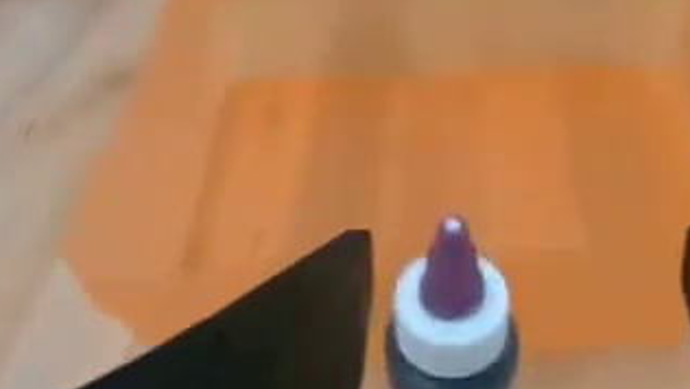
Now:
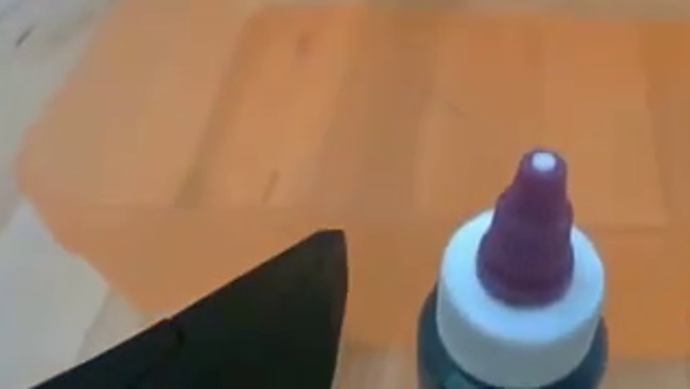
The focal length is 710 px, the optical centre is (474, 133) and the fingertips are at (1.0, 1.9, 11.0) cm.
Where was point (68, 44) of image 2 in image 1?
[68, 132]
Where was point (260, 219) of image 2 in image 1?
[254, 270]
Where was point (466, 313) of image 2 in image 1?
[414, 329]
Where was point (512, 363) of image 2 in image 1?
[448, 360]
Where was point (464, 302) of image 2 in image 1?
[412, 321]
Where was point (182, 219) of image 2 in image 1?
[188, 278]
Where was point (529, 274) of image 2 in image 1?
[454, 299]
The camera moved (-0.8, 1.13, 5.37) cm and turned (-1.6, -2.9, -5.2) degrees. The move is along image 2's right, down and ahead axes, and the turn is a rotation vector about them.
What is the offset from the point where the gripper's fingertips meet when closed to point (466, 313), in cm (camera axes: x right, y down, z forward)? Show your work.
In image 1: (414, 329)
Lens distortion: small
Corrected for the turn = (414, 329) rotated by (1.6, 2.9, 5.2) degrees = (434, 303)
Parallax in x = 434 - 466 = -32 px
Pixels from centre = 434 - 474 = -40 px
Depth = (focal length × move right - pixels from centre × move ahead) / parallax = (710 × (-0.8) - (-40) × 5.37) / (-32) = (-568 - (-214.8)) / (-32) = -353.2 / (-32) = 11.0 cm
Right of the camera = (x - centre x) × depth / focal length = (466 - 474) × 11.0 / 710 = -0.1 cm
Down from the camera = (y - centre y) × depth / focal length = (313 - 133) × 11.0 / 710 = 2.8 cm
Offset = (right, down, depth) - fingertips = (-0.1, 2.8, 11.0) - (1.0, 1.9, 11.0) = (-1.1, 0.9, 0.0) cm
Would the fingertips close on that exact spot? yes
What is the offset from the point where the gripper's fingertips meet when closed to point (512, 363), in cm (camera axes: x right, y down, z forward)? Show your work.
In image 1: (448, 360)
Lens distortion: small
Corrected for the turn = (448, 360) rotated by (1.6, 2.9, 5.2) degrees = (465, 336)
Parallax in x = 465 - 512 = -47 px
Pixels from centre = 465 - 474 = -9 px
Depth = (focal length × move right - pixels from centre × move ahead) / parallax = (710 × (-0.8) - (-9) × 5.37) / (-47) = (-568 - (-48.33)) / (-47) = -519.67 / (-47) = 11.1 cm
Right of the camera = (x - centre x) × depth / focal length = (512 - 474) × 11.1 / 710 = 0.6 cm
Down from the camera = (y - centre y) × depth / focal length = (363 - 133) × 11.1 / 710 = 3.6 cm
Offset = (right, down, depth) - fingertips = (0.6, 3.6, 11.1) - (1.0, 1.9, 11.0) = (-0.4, 1.7, 0.1) cm
Would the fingertips close on that exact spot? maybe
